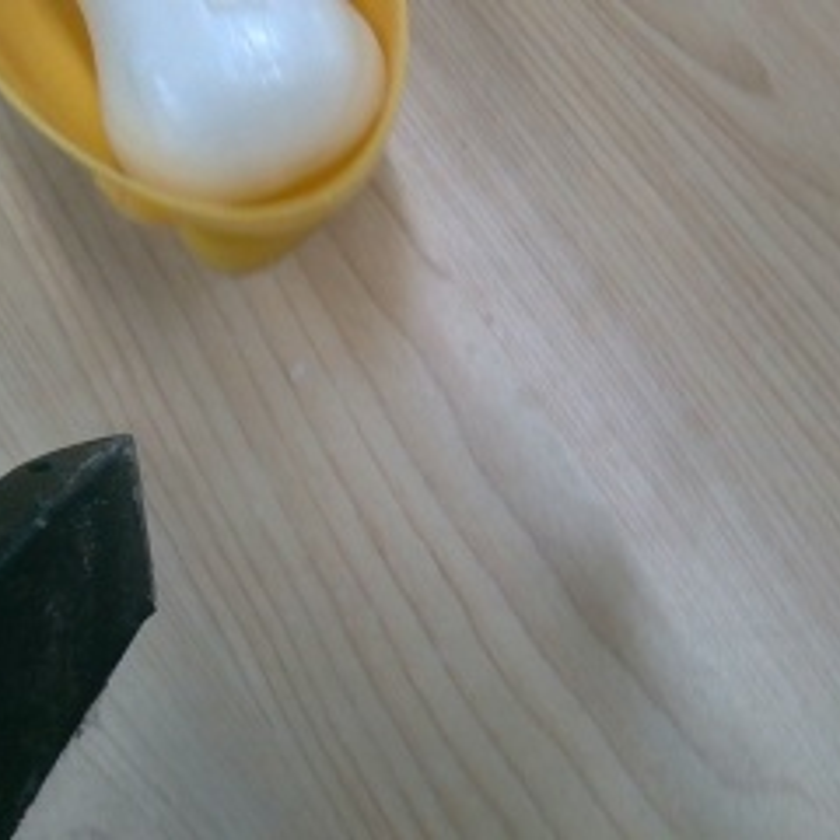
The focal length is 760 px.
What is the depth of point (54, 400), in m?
0.169
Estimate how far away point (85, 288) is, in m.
0.174
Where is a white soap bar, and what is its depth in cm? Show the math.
Position in the image: (243, 78)
Edges: (103, 101), (379, 101)
Apparent size = 379 - 103 = 276 px
Actual size ≈ 4.7 cm
Depth = focal length × actual size / apparent size = 760 × 4.7 / 276 = 12.9 cm
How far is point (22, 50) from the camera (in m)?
0.140
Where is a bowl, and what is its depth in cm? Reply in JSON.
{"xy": [26, 40], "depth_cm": 14.2}
